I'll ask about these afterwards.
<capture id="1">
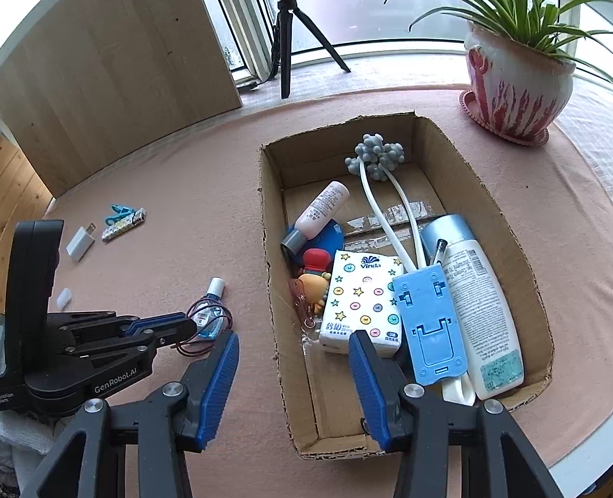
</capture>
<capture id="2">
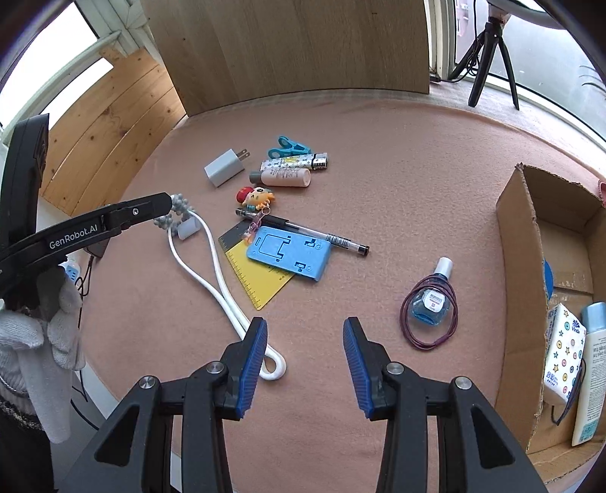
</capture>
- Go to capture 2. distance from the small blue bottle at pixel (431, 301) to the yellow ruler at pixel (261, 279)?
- About 14.5 cm apart.
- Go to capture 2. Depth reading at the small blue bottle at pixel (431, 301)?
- Looks like 15.0 cm.
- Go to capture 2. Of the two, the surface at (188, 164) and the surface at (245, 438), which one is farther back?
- I'd go with the surface at (188, 164).
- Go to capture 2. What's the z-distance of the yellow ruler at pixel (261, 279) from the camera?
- The depth is 21.2 cm.
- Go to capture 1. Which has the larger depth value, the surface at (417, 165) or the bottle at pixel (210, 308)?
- I think the surface at (417, 165).
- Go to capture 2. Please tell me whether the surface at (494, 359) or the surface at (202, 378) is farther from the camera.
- The farther one is the surface at (494, 359).
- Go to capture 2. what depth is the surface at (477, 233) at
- Its depth is about 17.4 cm.
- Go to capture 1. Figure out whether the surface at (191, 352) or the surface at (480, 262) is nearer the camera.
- The surface at (480, 262), by the look of it.
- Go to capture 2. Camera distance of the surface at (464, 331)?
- Around 14.8 cm.
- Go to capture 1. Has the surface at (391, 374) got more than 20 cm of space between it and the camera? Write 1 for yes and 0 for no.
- 0
